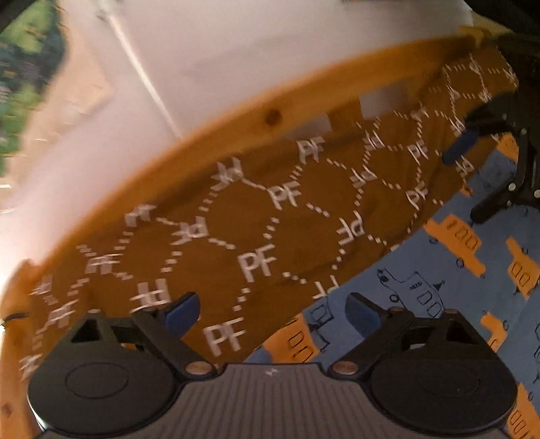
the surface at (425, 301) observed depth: 227 millimetres
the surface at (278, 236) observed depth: 312 millimetres
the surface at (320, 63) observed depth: 337 millimetres
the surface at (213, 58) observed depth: 282 millimetres
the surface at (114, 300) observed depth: 250 millimetres
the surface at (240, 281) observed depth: 288 millimetres
